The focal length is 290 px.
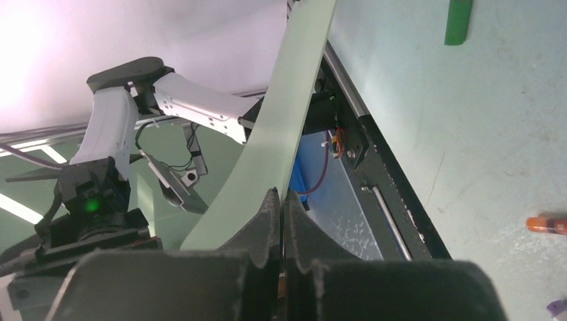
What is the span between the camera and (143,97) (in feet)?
1.665

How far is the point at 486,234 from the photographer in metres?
0.226

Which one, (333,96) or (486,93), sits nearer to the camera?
(486,93)

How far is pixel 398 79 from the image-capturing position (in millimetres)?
294

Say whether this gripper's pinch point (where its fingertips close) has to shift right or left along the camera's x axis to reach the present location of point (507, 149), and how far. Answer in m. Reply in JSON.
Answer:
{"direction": "right", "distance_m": 0.150}

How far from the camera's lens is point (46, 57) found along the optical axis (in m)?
0.575

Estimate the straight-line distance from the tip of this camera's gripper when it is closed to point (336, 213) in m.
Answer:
0.474

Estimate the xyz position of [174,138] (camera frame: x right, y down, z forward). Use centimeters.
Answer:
(-32.8, -6.6, 84.4)

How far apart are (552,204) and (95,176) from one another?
16.52 inches

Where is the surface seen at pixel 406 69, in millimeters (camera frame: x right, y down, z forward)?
(117, -89, 279)

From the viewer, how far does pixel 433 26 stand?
0.232 metres

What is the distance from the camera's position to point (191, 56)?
666 millimetres

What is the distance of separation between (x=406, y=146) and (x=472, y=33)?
13.2 cm

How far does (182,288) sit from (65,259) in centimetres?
26.0

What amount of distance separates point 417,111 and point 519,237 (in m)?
0.132

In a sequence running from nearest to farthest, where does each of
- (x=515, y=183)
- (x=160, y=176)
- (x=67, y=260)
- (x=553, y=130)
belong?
(x=553, y=130) < (x=515, y=183) < (x=67, y=260) < (x=160, y=176)

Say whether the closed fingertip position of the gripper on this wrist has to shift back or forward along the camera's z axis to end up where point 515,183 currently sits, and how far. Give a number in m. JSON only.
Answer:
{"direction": "forward", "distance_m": 0.042}

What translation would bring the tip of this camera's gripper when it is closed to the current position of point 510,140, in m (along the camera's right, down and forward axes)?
(0.150, -0.030, 0.039)

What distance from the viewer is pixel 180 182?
748mm

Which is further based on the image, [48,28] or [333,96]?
[48,28]

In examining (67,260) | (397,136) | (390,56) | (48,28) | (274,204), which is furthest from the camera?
(48,28)

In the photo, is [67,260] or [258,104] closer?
[67,260]

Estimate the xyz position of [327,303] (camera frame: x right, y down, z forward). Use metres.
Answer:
(0.004, 0.015, 0.030)

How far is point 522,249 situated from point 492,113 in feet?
0.318

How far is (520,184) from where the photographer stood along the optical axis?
0.188 meters

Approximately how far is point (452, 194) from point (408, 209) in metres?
0.081

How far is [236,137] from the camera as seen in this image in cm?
45.8
